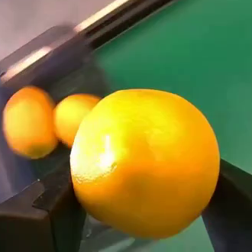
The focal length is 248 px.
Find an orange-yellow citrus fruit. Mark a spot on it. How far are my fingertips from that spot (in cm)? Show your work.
Where the fingertips would meet: pixel (142, 160), depth ≈ 11.0 cm
Orange-yellow citrus fruit: pixel (143, 160), depth ≈ 6.7 cm
Ahead = object depth − fingertip depth = 6.7 − 11.0 = -4.3 cm
Right of the fingertips ≈ -0.3 cm
Down from the fingertips ≈ -0.7 cm
Distance = √(ahead² + right² + down²) = √((-4.3)² + (-0.3)² + (-0.7)²) = 4.4 cm
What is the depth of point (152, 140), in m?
0.069
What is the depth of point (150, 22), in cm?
28.2
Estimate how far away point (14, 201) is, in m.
0.063
